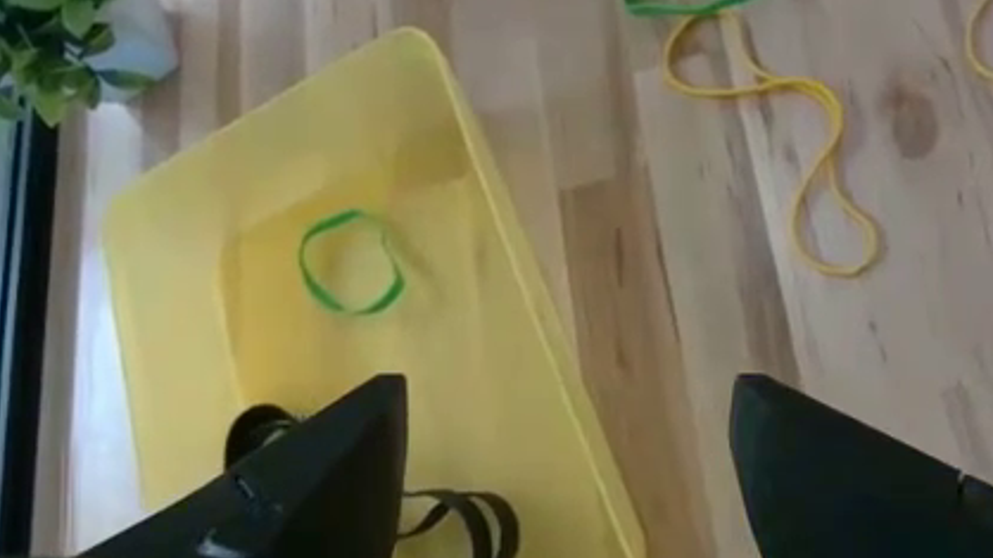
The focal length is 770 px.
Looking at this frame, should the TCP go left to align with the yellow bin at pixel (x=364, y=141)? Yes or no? Yes.
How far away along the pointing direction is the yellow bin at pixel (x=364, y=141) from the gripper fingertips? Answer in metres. About 0.293 metres.
